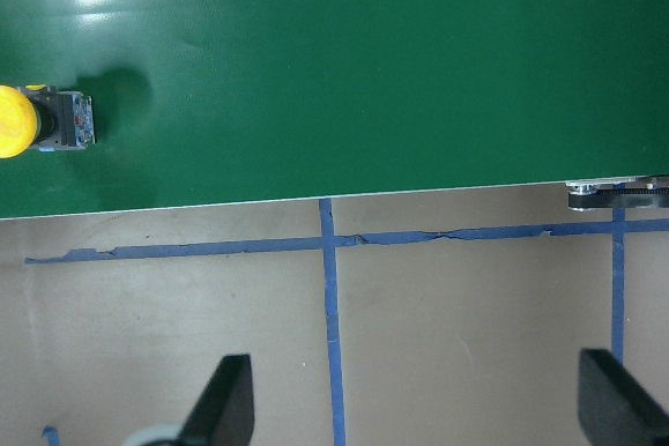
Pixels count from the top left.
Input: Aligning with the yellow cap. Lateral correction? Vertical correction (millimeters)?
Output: left by 210, up by 69
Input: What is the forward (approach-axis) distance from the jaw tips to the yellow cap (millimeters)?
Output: 148
